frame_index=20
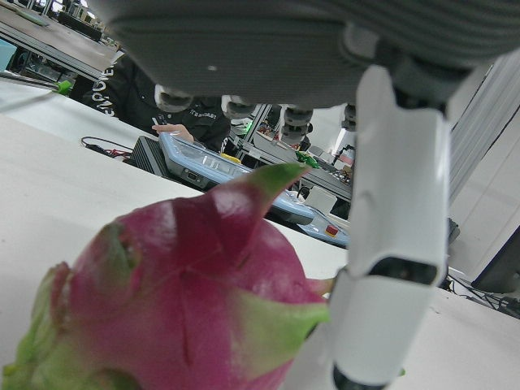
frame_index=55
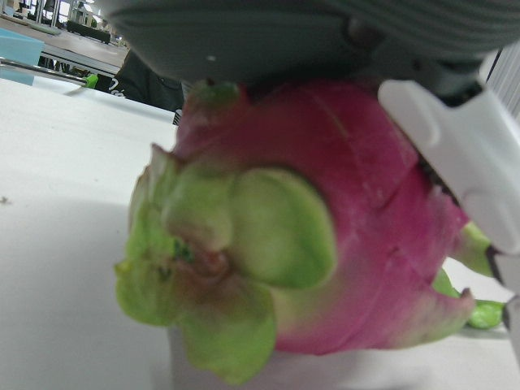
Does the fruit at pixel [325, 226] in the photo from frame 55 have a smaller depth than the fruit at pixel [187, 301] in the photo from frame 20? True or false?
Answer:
true
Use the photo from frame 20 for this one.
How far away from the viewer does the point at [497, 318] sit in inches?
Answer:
approx. 29.8 inches
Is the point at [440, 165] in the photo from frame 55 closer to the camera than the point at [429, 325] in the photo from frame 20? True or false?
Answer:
true
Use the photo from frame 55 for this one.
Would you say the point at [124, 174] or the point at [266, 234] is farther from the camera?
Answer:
the point at [124, 174]
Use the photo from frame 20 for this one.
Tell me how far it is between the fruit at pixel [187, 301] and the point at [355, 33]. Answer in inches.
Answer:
approx. 3.6 inches
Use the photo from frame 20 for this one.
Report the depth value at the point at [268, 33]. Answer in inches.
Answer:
approx. 3.1 inches
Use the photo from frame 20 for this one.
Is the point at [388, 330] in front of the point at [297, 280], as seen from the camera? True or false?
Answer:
true
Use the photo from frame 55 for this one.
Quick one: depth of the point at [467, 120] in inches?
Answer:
approx. 3.1 inches
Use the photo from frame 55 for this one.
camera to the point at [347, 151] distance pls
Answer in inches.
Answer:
approx. 3.2 inches
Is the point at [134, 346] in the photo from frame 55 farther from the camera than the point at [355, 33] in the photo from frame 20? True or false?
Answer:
true
